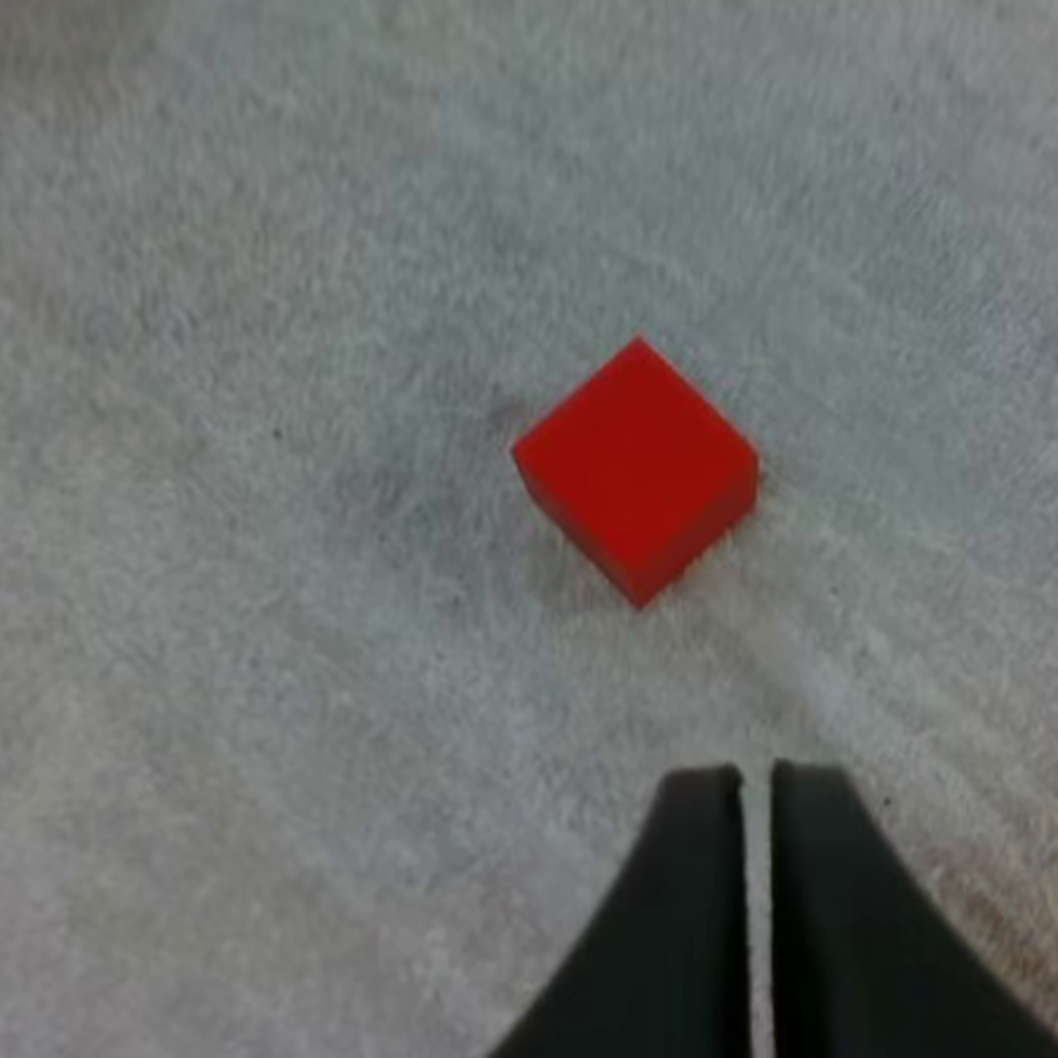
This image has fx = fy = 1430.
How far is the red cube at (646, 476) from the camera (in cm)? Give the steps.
Actual size ≈ 4.4 cm
Edges: (572, 395), (710, 546)
Size in pixels = √((710 - 572)² + (546 - 395)²) = 205 px
Depth = focal length × actual size / size in pixels = 1430 × 4.4 / 205 = 30.7 cm
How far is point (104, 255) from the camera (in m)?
0.343
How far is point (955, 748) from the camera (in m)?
0.301
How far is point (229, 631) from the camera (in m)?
0.314
